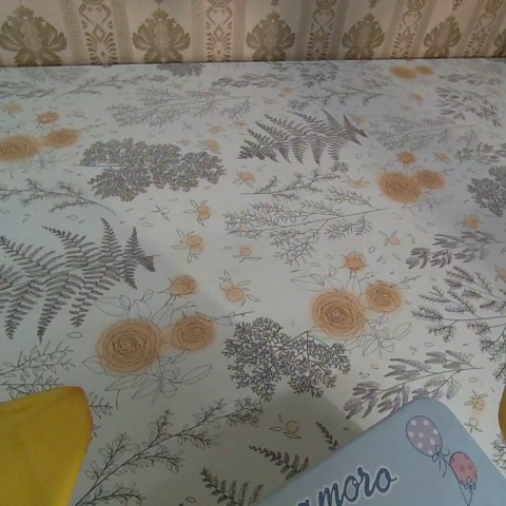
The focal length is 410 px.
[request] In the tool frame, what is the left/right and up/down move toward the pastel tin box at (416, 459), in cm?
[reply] You'd go 5.3 cm to the right and 8.2 cm down.
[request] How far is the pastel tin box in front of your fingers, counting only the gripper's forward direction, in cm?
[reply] Looks like 4.8 cm.
